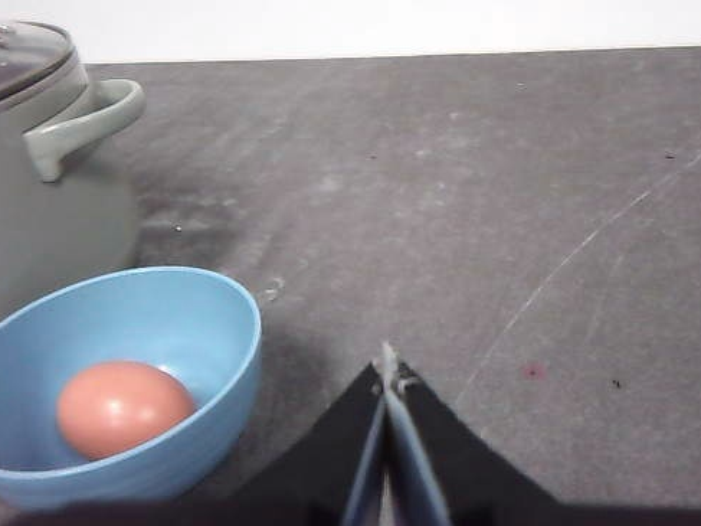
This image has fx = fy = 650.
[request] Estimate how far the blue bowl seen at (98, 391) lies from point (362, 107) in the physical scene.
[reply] Somewhere around 43.5 centimetres.
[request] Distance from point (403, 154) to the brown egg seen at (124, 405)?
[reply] 33.1 centimetres or so.
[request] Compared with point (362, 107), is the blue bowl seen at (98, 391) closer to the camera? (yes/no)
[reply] yes
